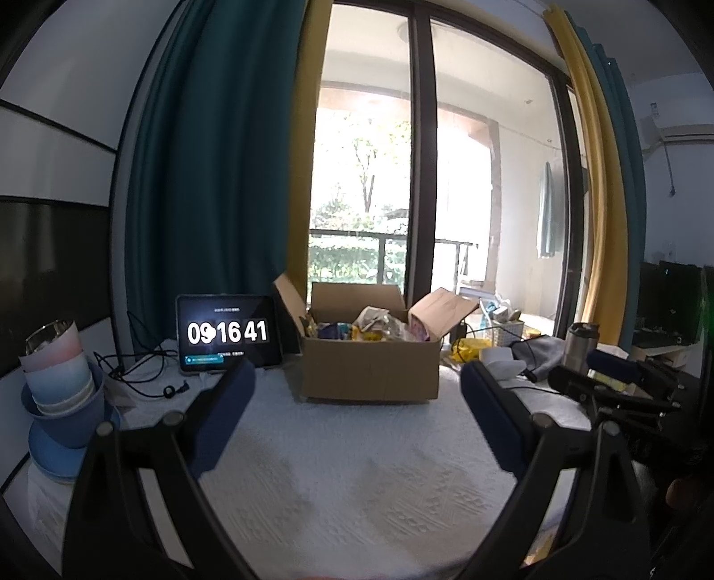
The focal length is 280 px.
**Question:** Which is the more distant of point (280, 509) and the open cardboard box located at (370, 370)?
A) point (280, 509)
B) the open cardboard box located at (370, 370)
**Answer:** B

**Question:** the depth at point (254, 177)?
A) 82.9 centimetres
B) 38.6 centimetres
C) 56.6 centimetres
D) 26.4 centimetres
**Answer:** C

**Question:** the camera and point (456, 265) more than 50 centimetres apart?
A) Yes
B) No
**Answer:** A

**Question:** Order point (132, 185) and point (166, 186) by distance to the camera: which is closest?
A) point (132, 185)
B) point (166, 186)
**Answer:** A

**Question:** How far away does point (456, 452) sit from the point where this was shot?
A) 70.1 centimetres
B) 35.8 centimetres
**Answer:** B

